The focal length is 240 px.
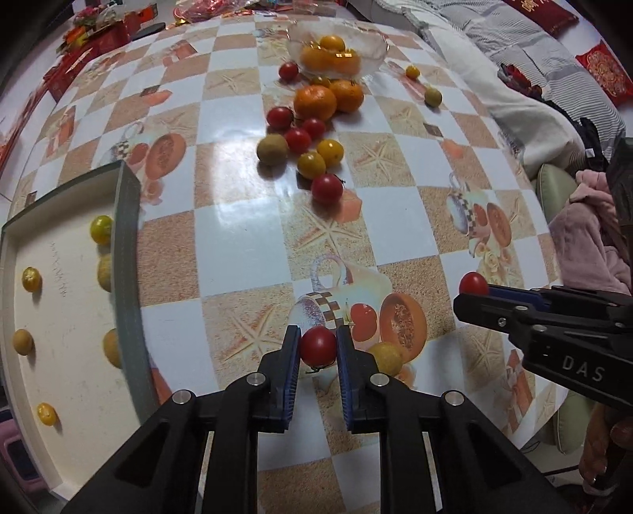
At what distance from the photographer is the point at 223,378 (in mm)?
140

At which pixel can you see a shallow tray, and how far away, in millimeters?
(126, 253), 129 millimeters

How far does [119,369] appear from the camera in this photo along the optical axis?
12.0cm

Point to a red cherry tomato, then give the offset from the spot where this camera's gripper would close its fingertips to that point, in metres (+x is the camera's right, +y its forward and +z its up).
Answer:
(317, 346), offset (0.000, -0.018, -0.002)

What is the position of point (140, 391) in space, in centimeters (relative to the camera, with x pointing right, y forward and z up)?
(-11.0, 10.7, -7.5)

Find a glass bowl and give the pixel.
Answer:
[372, 42]

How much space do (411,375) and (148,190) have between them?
0.256 metres

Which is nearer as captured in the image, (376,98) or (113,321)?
(113,321)

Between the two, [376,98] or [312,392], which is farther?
[376,98]

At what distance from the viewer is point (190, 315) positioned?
145 millimetres

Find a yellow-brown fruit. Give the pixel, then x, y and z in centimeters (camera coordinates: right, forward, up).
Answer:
[385,358], at (4.1, 14.0, -5.5)

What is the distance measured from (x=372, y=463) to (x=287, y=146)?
0.255 metres

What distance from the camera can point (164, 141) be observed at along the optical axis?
16.8 centimetres

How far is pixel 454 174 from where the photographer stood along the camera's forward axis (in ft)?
0.723

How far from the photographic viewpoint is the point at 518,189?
0.237 meters

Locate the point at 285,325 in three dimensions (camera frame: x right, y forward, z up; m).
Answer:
(-0.022, 0.156, -0.037)

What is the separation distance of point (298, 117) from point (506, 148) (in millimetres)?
311

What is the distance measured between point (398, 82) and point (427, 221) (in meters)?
0.221

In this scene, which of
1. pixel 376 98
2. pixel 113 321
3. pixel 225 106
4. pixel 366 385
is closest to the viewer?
pixel 366 385

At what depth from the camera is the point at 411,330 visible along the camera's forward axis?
0.171 meters

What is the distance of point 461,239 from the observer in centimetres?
20.0
